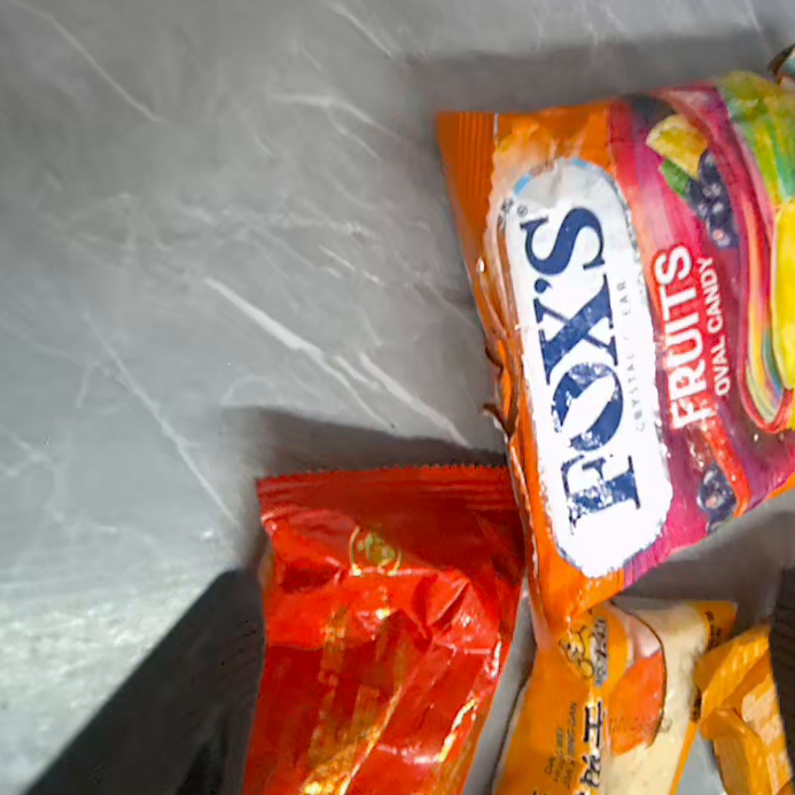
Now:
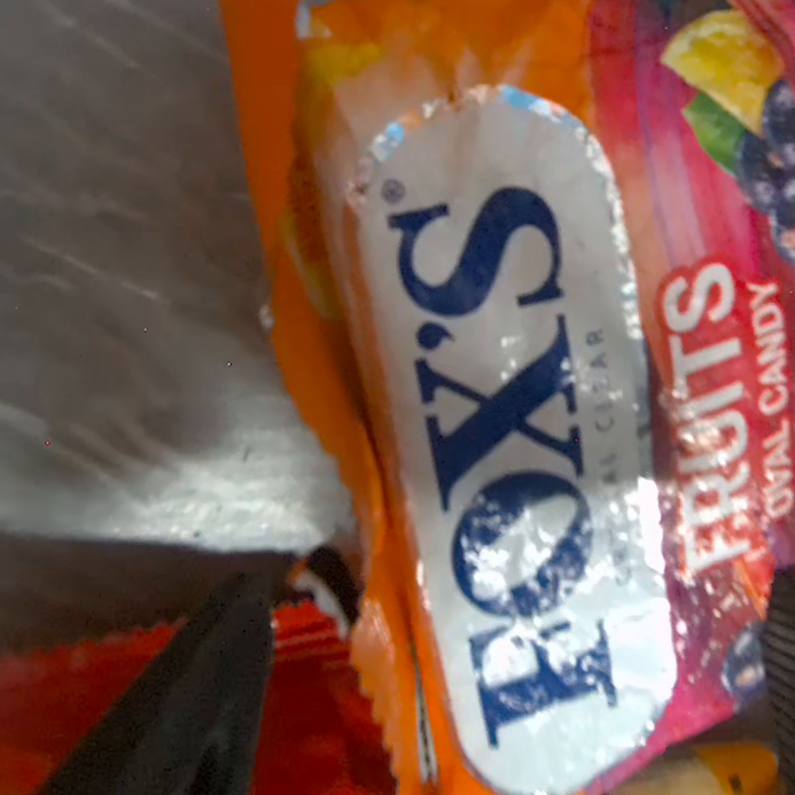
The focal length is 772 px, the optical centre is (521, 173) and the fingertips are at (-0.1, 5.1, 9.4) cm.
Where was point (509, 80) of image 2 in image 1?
[574, 154]
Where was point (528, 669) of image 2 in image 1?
[591, 485]
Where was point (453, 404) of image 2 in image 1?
[552, 323]
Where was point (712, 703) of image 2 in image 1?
[693, 516]
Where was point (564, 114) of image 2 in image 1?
[601, 170]
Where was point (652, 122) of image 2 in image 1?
[644, 173]
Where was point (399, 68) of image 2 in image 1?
[521, 149]
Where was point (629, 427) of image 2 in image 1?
[641, 338]
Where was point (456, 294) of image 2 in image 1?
[552, 263]
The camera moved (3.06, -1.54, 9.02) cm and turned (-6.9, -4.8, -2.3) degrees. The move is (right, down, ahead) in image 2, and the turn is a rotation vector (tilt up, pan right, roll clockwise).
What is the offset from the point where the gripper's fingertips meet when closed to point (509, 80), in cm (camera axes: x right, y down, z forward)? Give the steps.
Same point in image 1: (574, 154)
Lens distortion: small
With the camera's turn undone = (574, 154) rotated by (6.9, 4.8, 2.3) degrees = (643, 63)
Disparity in x = 643 - 509 = 134 px
Pixels from centre = 643 - 521 = 122 px
Depth = (focal length × move right - pixels from centre × move ahead) / disparity = (772 × 3.06 - 122 × 9.02) / 134 = (2362.32 - 1100.44) / 134 = 1261.88 / 134 = 9.4 cm
Right of the camera = (x - centre x) × depth / focal length = (509 - 521) × 9.4 / 772 = -0.1 cm
Down from the camera = (y - centre y) × depth / focal length = (80 - 173) × 9.4 / 772 = -1.1 cm
From the fingertips = (right, down, depth) - fingertips = (-0.1, -1.1, 9.4) - (-0.1, 5.1, 9.4) = (0.0, -6.2, 0.0) cm
Between the fingers? no
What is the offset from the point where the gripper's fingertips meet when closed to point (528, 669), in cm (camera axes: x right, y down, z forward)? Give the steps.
Same point in image 1: (591, 485)
Lens distortion: small
With the camera's turn undone = (591, 485) rotated by (6.9, 4.8, 2.3) degrees = (642, 388)
Disparity in y = 388 - 669 = -281 px
Pixels from centre = 388 - 173 = 215 px
Depth = (focal length × move down - pixels from centre × move ahead) / disparity = (772 × (-1.54) - 215 × 9.02) / (-281) = (-1188.88 - 1939.3) / (-281) = -3128.18 / (-281) = 11.1 cm
Right of the camera ≈ 0.1 cm
Down from the camera ≈ 6.7 cm
From the fingertips = (right, down, depth) - fingertips = (0.1, 6.7, 11.1) - (-0.1, 5.1, 9.4) = (0.2, 1.6, 1.7) cm
Between the fingers? no
